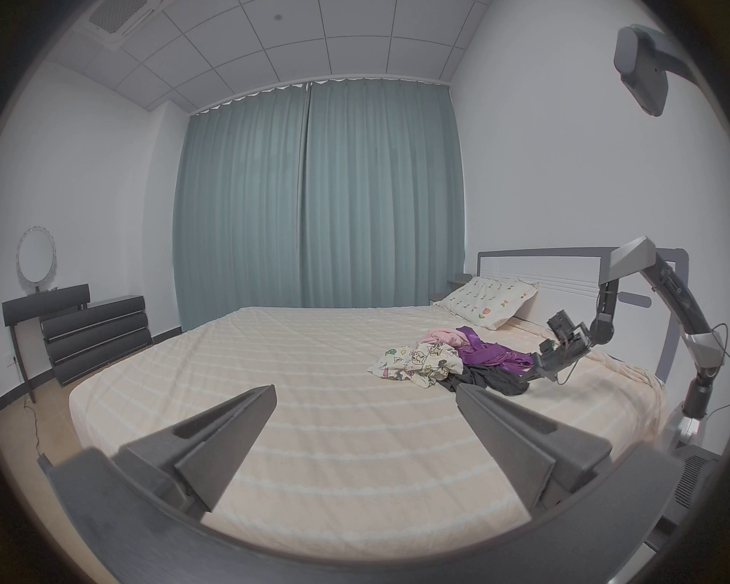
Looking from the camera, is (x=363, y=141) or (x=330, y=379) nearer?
(x=330, y=379)

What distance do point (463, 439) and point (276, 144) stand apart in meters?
2.562

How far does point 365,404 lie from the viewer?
18.60 inches

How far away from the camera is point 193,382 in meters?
0.477

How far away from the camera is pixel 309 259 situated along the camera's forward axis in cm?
184.1

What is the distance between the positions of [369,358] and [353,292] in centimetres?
120.6

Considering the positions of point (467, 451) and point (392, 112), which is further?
point (392, 112)

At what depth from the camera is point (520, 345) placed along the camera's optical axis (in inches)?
28.72

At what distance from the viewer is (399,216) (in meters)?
1.801

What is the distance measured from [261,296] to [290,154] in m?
1.503

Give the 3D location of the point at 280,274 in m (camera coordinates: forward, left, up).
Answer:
(1.860, 0.835, 0.173)

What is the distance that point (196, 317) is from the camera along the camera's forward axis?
194.9cm

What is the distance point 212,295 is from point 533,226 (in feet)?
9.660

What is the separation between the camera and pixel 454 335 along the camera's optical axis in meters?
0.641

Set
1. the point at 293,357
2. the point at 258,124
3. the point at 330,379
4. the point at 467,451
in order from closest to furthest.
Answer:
the point at 467,451, the point at 330,379, the point at 293,357, the point at 258,124

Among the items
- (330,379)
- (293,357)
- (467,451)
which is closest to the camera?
(467,451)

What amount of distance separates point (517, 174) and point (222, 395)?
186.0 cm

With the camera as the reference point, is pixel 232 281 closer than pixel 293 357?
No

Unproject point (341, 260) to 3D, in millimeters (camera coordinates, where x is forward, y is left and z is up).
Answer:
(1856, 228, 296)

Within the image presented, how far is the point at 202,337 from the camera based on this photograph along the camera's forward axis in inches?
33.43

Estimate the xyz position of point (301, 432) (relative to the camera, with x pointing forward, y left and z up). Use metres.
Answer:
(0.368, 0.140, -0.309)

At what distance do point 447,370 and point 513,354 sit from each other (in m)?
0.345

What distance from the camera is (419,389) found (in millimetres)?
527
